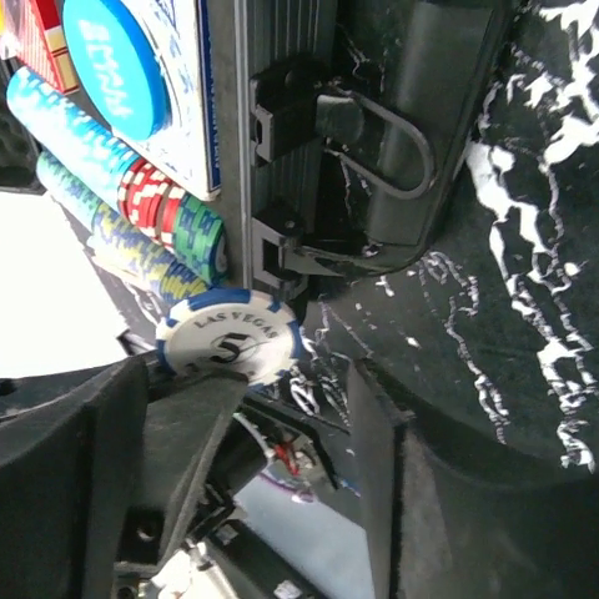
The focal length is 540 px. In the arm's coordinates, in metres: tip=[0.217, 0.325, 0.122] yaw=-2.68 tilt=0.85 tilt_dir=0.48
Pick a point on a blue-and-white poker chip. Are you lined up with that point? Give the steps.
Blue-and-white poker chip: at (227, 330)
Where the gripper would land if lowered vertically: (246, 368)
Gap right in the image ≈ -0.007 m
Gap up in the image ≈ 0.011 m
Image right, in the arm's axes = (cos(yaw), sin(yaw)) = (cos(-2.68), sin(-2.68)) = (-0.895, -0.445)
Image up, in the arm's axes = (-sin(yaw), cos(yaw)) = (0.445, -0.895)
Move = gap right × image right + gap up × image up = -0.007 × (-0.895, -0.445) + 0.011 × (0.445, -0.895) = (0.011, -0.007) m
Goal = tip + move = (0.217, 0.325) + (0.011, -0.007) = (0.228, 0.318) m
Length of the move = √(0.011² + (-0.007)²) = 0.013 m
Lined up (within 0.02 m)? 0.013 < 0.02, so yes
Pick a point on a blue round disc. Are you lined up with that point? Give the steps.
Blue round disc: at (109, 49)
Where the gripper would land if lowered vertically: (246, 368)
Gap right in the image ≈ -0.098 m
Gap up in the image ≈ 0.045 m
Image right, in the arm's axes = (cos(yaw), sin(yaw)) = (cos(-2.68), sin(-2.68)) = (-0.895, -0.445)
Image up, in the arm's axes = (-sin(yaw), cos(yaw)) = (0.445, -0.895)
Move = gap right × image right + gap up × image up = -0.098 × (-0.895, -0.445) + 0.045 × (0.445, -0.895) = (0.108, 0.003) m
Goal = tip + move = (0.217, 0.325) + (0.108, 0.003) = (0.325, 0.328) m
Length of the move = √(0.108² + 0.003²) = 0.108 m
Lined up (within 0.02 m)? 0.108 ≥ 0.02, so no
